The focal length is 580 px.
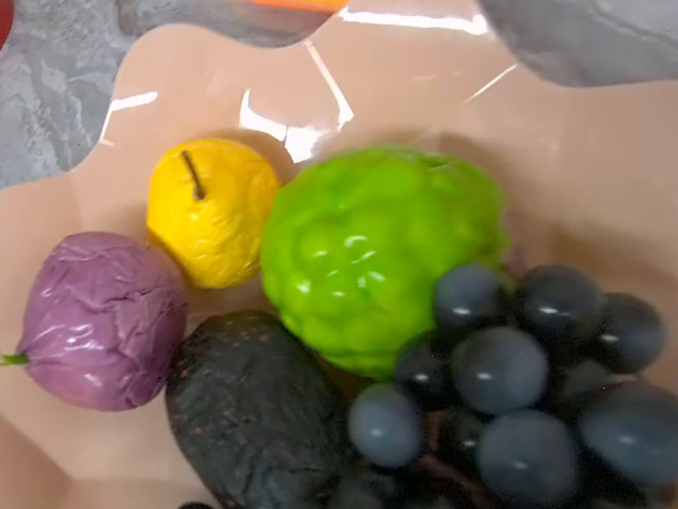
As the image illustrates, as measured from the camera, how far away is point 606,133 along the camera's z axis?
0.190m

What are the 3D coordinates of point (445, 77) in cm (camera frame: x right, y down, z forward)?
(3.2, -5.5, 21.4)

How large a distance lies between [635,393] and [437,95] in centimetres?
12.0

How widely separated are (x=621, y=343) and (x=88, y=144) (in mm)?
252

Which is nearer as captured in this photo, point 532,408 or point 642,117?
point 532,408

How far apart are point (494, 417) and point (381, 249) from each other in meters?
0.046

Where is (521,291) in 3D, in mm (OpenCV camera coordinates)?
(39, 9, 148)

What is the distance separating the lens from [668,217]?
0.179m

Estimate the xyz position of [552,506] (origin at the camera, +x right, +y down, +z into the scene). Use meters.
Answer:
(0.040, 0.047, 0.125)

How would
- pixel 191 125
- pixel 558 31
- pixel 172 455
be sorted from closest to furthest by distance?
pixel 172 455
pixel 191 125
pixel 558 31

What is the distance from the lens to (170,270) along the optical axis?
0.607ft

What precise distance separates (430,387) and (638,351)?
4.6 centimetres

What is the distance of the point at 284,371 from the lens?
0.169 meters

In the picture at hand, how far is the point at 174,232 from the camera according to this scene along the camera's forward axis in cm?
18.7

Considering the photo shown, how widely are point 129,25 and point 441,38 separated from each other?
19.8 centimetres

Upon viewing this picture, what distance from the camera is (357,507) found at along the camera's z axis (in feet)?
0.433

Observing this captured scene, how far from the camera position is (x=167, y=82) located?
0.724 feet

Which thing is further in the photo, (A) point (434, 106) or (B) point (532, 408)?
(A) point (434, 106)

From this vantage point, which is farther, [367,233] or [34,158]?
[34,158]

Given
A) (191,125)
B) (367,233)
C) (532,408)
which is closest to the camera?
(532,408)

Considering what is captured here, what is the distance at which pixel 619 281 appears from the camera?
187 mm

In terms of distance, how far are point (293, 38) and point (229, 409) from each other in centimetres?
19.7

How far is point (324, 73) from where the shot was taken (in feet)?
0.739
